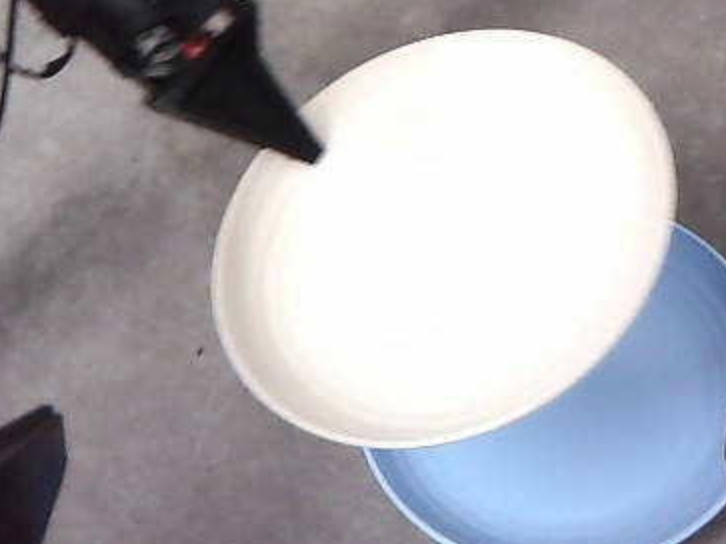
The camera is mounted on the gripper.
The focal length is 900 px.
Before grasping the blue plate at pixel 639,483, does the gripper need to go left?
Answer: no
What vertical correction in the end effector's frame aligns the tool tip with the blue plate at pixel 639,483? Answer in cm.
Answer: Move 18.9cm down.
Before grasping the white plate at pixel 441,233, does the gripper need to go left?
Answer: no
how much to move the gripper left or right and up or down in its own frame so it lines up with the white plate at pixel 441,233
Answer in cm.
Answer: Go 1.9cm to the right and 7.6cm down.
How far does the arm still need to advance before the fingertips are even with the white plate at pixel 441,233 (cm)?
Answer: About 25.7cm along the axis.
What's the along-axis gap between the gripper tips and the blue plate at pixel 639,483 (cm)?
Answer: Approx. 23.5cm.
